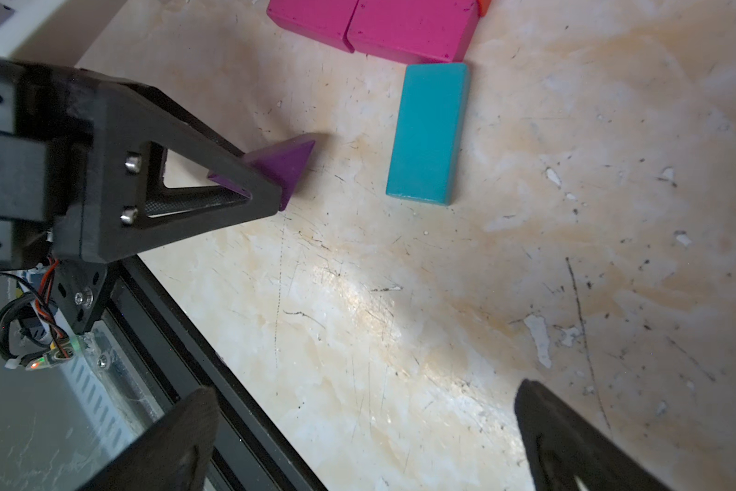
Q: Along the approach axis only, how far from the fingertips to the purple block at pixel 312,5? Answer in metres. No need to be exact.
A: 0.15 metres from the fingertips.
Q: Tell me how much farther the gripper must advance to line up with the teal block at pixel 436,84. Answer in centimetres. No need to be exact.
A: Something like 10 centimetres.
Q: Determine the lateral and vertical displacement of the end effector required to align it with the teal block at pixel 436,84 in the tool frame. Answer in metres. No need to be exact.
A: You'd move 0.03 metres to the right and 0.08 metres up.
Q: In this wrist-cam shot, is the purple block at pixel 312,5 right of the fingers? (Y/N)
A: N
